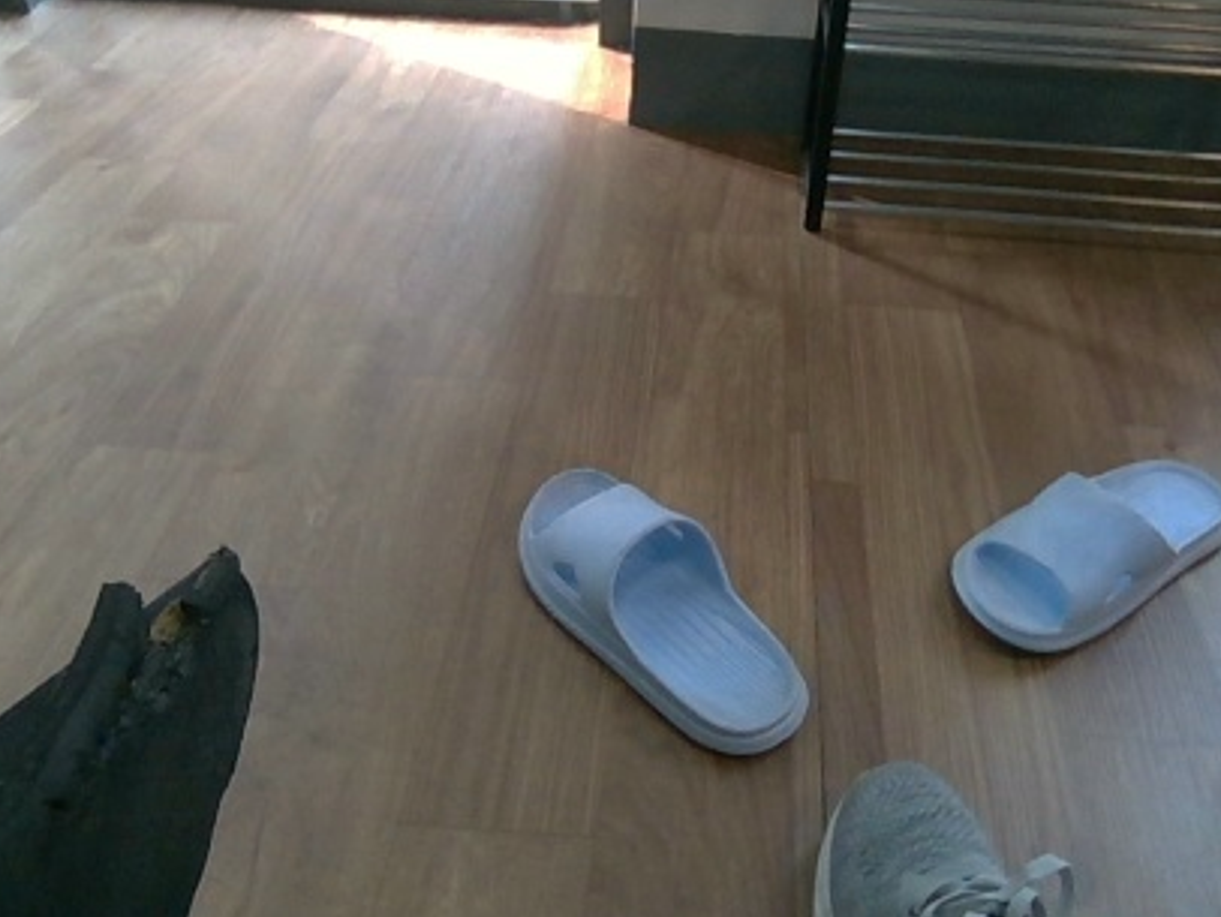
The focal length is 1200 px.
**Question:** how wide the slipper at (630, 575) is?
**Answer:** roughly 0.097m

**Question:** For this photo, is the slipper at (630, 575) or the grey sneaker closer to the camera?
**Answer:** the grey sneaker

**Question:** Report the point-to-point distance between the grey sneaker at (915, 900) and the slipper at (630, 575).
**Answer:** roughly 0.265m

